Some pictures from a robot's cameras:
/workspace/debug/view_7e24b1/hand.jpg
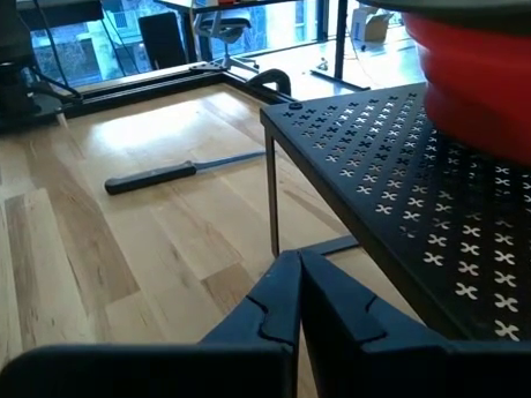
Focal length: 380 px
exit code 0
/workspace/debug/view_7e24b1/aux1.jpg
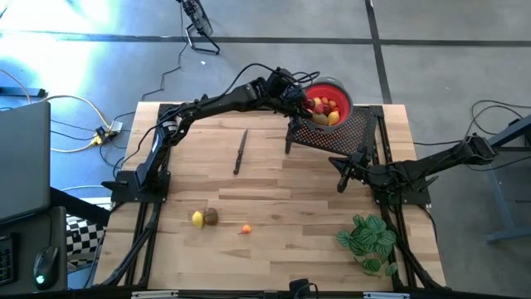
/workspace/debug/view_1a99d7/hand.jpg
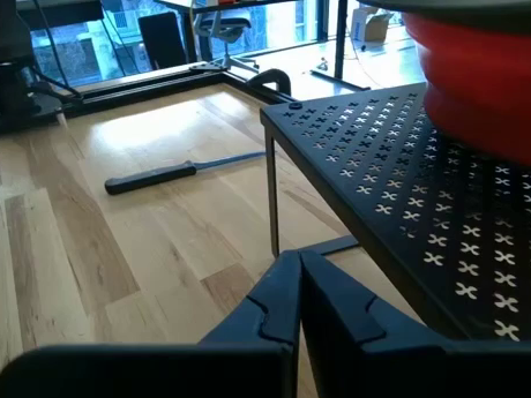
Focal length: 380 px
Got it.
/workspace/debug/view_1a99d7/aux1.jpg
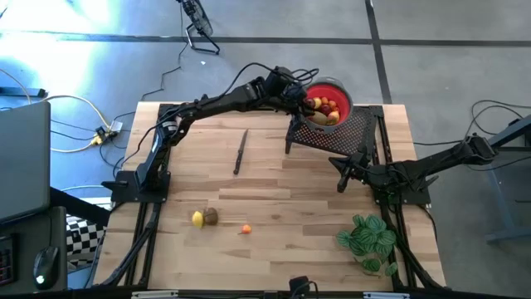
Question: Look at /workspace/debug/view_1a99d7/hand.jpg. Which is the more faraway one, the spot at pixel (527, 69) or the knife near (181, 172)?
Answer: That would be the knife near (181, 172).

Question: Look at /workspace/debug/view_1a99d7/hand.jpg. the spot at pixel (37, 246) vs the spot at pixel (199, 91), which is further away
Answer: The spot at pixel (199, 91) is the more distant one.

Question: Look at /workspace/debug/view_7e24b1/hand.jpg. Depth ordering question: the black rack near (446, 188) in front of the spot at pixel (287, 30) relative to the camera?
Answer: yes

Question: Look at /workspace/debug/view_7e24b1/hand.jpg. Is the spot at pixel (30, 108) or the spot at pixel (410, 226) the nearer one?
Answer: The spot at pixel (410, 226), I think.

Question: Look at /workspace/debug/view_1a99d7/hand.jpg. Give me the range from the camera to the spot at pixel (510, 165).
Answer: Estimated at 0.182 m.

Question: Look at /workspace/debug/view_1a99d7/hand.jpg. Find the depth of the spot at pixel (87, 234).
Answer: Estimated at 0.372 m.

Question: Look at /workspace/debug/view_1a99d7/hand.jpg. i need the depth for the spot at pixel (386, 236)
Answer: It's about 0.143 m away.

